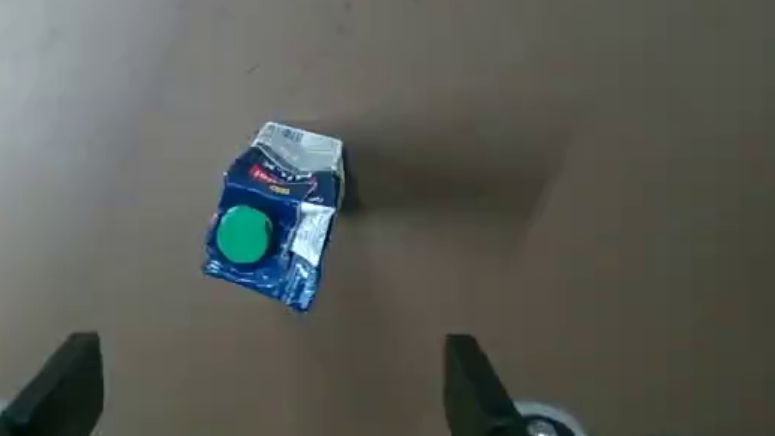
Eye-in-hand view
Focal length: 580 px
### What's the approach distance from the fingertips to the milk carton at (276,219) (inches)? Digits only.
7.4

### Gripper aimed at the milk carton, within 0.37 inches?
no

